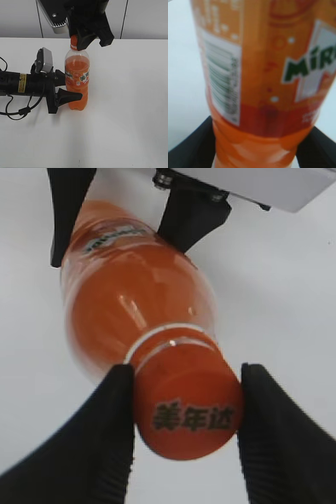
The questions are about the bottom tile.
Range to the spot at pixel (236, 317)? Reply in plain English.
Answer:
It's about 38 cm away.
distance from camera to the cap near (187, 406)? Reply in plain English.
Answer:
11 cm from the camera.
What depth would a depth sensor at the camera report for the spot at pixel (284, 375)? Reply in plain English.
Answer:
About 42 cm.
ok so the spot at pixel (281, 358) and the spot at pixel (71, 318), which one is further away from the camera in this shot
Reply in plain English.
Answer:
The spot at pixel (281, 358).
